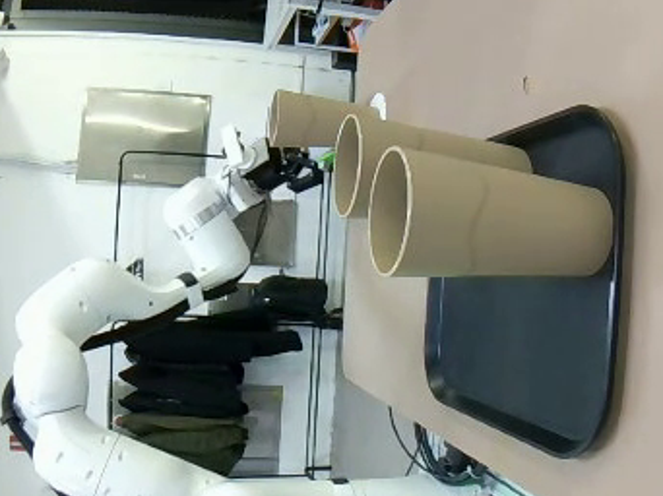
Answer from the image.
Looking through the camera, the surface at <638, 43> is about 18 inches away.
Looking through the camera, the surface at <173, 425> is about 151 inches away.
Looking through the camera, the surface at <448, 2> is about 32 inches away.
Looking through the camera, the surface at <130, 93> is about 162 inches away.
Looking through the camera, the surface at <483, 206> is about 17 inches away.
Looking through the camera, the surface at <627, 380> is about 17 inches away.
